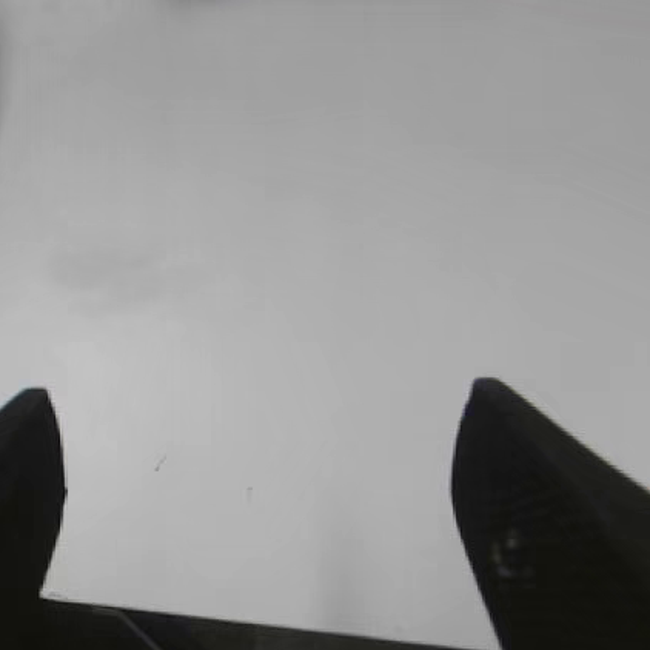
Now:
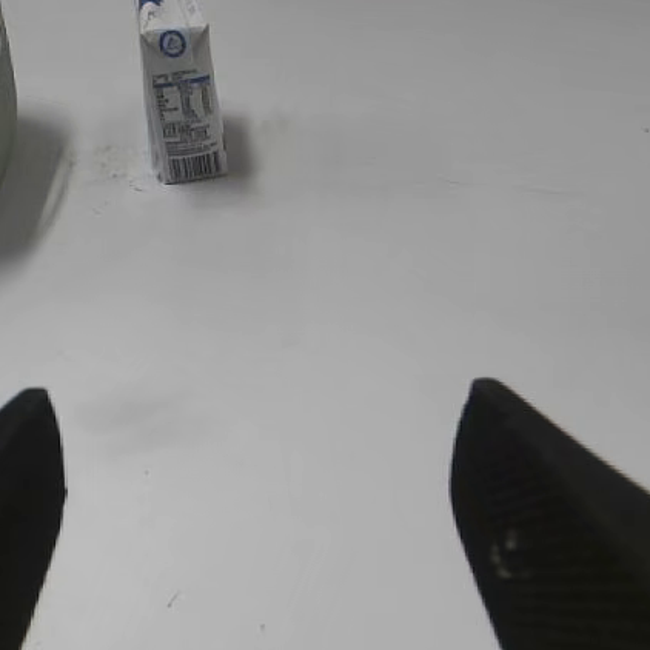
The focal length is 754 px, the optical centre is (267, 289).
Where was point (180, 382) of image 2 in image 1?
[160, 229]
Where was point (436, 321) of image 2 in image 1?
[445, 156]
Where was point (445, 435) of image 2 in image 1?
[445, 291]
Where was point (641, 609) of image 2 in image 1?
on the gripper
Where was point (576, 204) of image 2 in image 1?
[622, 4]
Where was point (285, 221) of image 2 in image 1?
[277, 23]
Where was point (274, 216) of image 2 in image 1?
[265, 17]
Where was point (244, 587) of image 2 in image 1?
[230, 450]
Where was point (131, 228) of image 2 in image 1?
[95, 31]
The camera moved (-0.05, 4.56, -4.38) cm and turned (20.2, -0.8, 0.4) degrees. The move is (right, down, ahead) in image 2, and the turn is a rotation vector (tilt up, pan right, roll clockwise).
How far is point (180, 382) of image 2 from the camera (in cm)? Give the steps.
In image 1: (160, 229)
Lens distortion: small
Corrected for the turn = (160, 229) rotated by (-20.2, 0.8, -0.4) degrees = (168, 501)
Shift in y = 501 - 382 = 119 px
Pixels from centre = 501 - 289 = 212 px
Depth = (focal length × move down - pixels from centre × move ahead) / shift = (754 × 4.56 - 212 × (-4.38)) / 119 = (3438.24 - (-928.56)) / 119 = 4366.8 / 119 = 36.7 cm
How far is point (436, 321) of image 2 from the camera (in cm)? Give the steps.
In image 1: (445, 156)
Lens distortion: small
Corrected for the turn = (445, 156) rotated by (-20.2, 0.8, -0.4) degrees = (456, 423)
Shift in y = 423 - 321 = 102 px
Pixels from centre = 423 - 289 = 134 px
Depth = (focal length × move down - pixels from centre × move ahead) / shift = (754 × 4.56 - 134 × (-4.38)) / 102 = (3438.24 - (-586.92)) / 102 = 4025.16 / 102 = 39.5 cm
